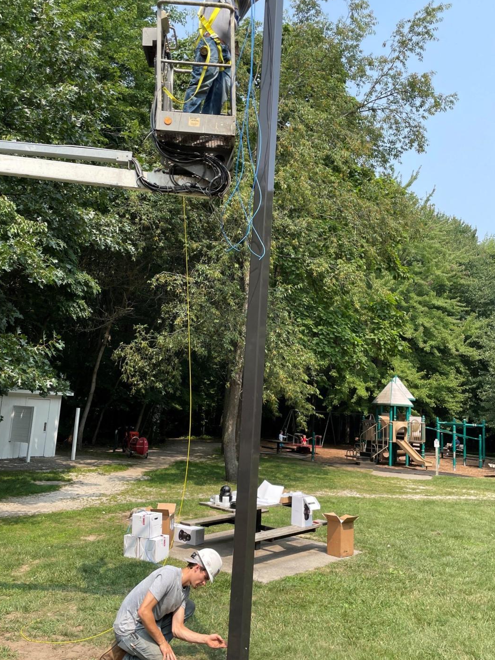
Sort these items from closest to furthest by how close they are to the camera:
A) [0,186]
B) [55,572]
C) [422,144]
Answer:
[55,572] → [0,186] → [422,144]

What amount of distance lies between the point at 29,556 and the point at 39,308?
830 cm

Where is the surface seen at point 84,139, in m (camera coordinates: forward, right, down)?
(11.94, -3.16, -3.68)

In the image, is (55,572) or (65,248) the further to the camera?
(65,248)

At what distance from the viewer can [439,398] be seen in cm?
3184

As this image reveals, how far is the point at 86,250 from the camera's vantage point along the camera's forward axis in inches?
732

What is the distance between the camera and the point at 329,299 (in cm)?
1686

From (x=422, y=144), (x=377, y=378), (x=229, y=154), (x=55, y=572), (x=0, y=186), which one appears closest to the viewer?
(x=229, y=154)

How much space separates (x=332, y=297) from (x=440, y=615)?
11090mm

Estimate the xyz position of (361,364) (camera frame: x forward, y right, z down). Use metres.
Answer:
(20.05, 3.68, 1.10)

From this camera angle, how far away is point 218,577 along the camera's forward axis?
22.9 feet

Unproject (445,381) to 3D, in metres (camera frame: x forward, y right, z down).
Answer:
(31.35, 10.00, 2.58)

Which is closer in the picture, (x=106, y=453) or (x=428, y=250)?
(x=106, y=453)

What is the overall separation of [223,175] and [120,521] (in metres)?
6.99

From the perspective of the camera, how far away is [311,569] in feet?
24.6

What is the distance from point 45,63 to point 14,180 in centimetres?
235

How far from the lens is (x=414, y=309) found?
105 feet

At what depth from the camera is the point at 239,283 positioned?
1437 cm

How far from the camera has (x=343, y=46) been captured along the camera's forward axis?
1768 centimetres

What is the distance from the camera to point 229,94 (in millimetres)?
4756

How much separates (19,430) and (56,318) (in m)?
4.14

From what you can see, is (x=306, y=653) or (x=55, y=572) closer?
(x=306, y=653)

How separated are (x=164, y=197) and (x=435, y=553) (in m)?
10.7
